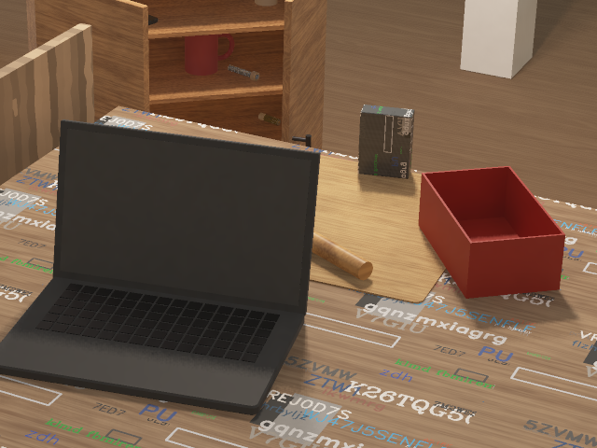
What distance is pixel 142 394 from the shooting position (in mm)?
1835

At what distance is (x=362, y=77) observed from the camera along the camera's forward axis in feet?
14.735

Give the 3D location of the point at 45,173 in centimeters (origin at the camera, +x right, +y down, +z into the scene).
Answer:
(-35.3, -7.1, 234.3)

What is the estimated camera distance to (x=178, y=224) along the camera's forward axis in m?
2.000

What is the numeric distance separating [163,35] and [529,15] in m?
1.607

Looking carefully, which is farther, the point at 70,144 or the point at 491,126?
the point at 491,126

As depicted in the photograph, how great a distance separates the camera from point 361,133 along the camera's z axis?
2332 millimetres

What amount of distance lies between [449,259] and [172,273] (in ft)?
1.154

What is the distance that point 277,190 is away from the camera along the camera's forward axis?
1.962 meters

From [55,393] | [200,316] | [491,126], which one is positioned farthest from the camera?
[491,126]

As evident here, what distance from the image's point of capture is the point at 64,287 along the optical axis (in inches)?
79.93

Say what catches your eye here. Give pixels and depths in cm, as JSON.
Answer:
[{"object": "laptop", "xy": [172, 268], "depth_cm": 201.3}, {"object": "box", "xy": [385, 141], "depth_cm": 233.0}]

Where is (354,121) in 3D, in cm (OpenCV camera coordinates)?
(14.2, -25.7, 422.1)

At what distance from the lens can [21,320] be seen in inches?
77.02

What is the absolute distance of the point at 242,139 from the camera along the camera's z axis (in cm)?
246.2

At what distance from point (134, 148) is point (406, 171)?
0.492 metres

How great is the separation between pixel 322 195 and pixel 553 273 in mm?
379
